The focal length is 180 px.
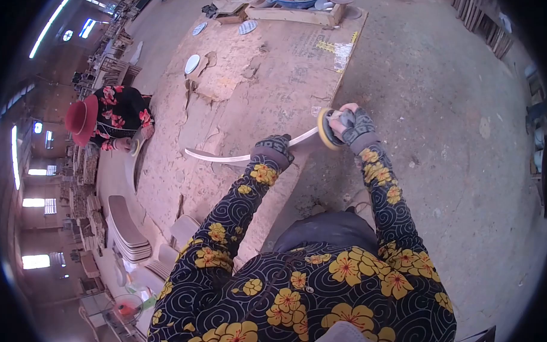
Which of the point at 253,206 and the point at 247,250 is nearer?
the point at 253,206

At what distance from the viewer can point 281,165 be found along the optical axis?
18.32 inches

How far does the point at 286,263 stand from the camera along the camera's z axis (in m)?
0.28

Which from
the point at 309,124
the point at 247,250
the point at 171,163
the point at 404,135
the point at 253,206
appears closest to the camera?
the point at 253,206

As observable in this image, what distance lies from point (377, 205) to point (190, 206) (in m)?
0.79

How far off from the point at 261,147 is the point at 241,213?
17.5 centimetres

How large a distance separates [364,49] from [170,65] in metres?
1.58

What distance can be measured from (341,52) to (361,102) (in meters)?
0.80

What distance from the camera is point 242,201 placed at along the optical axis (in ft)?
1.33

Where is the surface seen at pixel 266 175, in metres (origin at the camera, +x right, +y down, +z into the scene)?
(-0.016, 0.011, 0.442)

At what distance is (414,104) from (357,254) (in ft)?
4.85

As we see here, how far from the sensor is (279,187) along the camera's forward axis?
2.195 feet

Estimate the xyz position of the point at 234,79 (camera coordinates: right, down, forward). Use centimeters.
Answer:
(-18.2, -42.9, 77.0)

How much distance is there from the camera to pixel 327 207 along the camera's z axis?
4.444 feet

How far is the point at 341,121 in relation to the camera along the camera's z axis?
40.5cm

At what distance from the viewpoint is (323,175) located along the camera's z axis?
4.543 ft

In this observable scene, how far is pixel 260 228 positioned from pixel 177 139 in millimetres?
648

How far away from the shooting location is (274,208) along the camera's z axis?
2.219 feet

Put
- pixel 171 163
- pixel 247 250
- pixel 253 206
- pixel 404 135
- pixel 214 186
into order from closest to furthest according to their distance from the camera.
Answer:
pixel 253 206, pixel 247 250, pixel 214 186, pixel 171 163, pixel 404 135

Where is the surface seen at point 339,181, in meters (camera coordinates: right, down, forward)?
(0.498, 0.076, 1.339)

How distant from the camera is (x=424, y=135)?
1.06m

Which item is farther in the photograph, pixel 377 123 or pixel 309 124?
pixel 377 123
